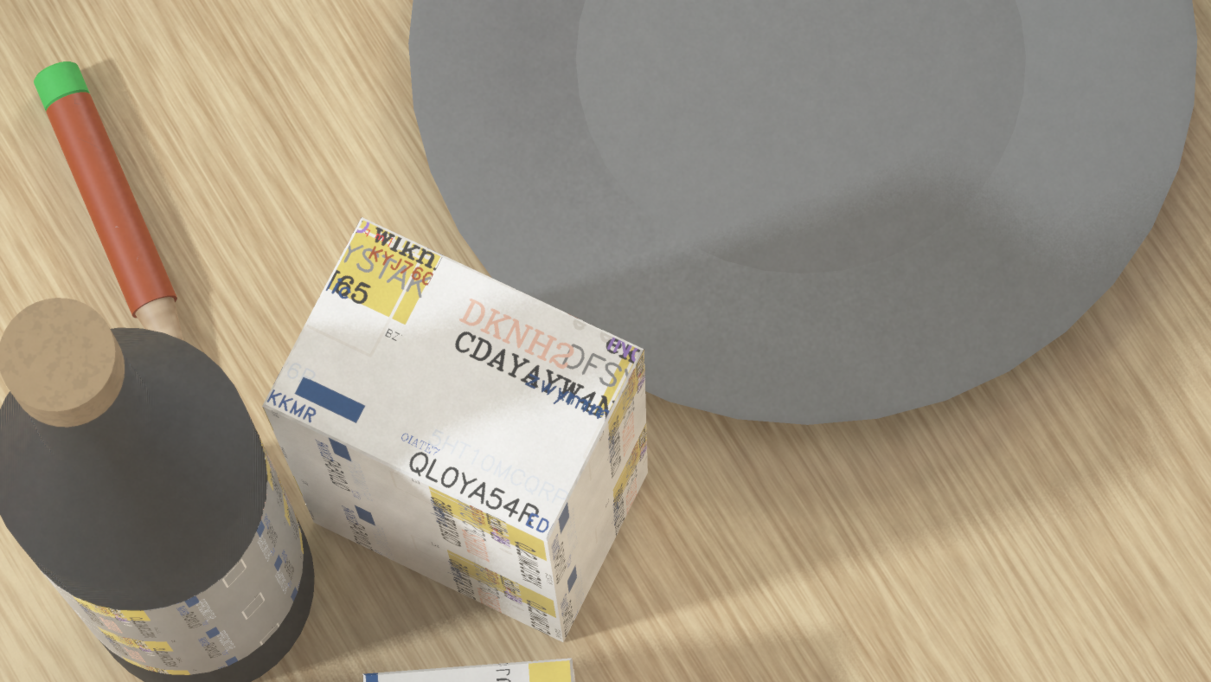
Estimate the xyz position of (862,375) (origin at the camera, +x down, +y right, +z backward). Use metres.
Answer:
(0.011, 0.086, -1.240)

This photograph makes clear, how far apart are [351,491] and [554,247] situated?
0.468 ft

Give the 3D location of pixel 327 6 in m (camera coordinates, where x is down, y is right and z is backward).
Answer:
(-0.116, -0.097, -1.294)

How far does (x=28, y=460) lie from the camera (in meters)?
1.025

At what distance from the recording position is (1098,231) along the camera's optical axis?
1.250 meters

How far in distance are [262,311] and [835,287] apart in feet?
0.638

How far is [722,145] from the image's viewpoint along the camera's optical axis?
1.274 m

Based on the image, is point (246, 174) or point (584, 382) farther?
point (246, 174)

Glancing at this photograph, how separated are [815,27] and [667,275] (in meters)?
0.104

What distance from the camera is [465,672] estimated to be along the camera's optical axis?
1.152 metres

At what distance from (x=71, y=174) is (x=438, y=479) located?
259 millimetres

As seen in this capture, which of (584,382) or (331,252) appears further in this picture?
(331,252)

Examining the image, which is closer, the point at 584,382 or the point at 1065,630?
the point at 584,382

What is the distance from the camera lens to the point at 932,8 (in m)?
1.285

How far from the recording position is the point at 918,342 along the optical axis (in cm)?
124.5

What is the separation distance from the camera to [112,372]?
3.122ft

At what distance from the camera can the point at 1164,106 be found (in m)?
1.260
